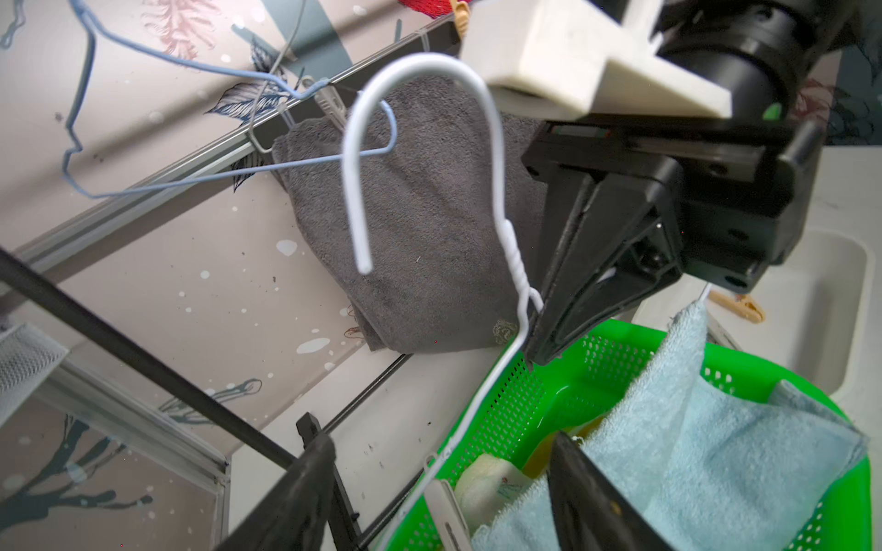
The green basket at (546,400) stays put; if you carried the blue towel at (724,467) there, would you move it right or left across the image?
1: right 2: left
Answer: 2
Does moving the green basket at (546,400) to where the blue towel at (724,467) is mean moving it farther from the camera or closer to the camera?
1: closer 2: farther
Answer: 1
